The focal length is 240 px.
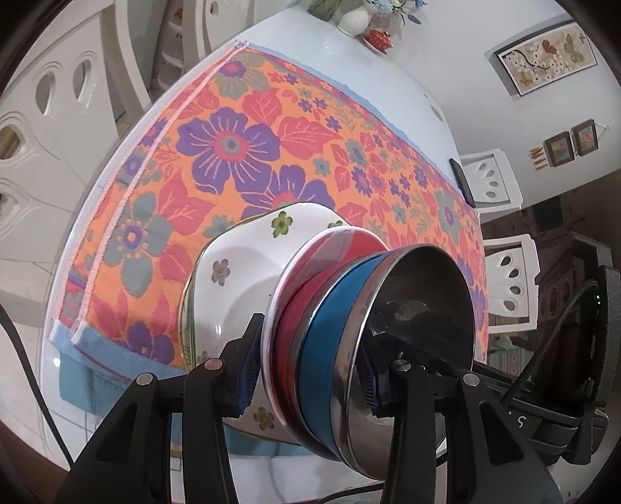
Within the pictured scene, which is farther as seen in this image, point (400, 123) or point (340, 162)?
point (400, 123)

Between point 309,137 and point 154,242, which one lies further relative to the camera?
point 309,137

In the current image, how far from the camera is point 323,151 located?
0.287 metres

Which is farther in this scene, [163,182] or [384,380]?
[163,182]

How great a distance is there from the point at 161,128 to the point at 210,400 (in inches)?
9.53

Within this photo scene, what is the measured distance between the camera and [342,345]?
0.261ft

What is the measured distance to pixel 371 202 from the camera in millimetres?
313

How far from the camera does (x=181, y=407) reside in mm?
64

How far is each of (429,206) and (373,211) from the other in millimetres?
182

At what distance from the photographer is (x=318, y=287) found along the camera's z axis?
0.352 ft

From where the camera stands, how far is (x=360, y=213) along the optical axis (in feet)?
0.964

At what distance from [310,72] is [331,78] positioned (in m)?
0.059

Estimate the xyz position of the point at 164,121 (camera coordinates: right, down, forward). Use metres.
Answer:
(-0.147, -0.141, 0.182)

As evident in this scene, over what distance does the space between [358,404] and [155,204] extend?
21.2 centimetres

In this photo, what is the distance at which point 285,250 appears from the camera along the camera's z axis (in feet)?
0.625

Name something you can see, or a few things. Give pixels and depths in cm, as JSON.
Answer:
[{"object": "orange floral cloth", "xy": [271, 128], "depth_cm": 25.2}, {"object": "dark remote", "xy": [461, 182], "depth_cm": 57.8}, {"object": "white table", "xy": [349, 58], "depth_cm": 46.6}, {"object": "white square floral plate", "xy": [237, 268], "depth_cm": 16.1}]

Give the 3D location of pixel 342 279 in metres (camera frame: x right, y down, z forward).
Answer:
(0.015, 0.009, 0.104)

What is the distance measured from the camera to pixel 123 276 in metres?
0.141
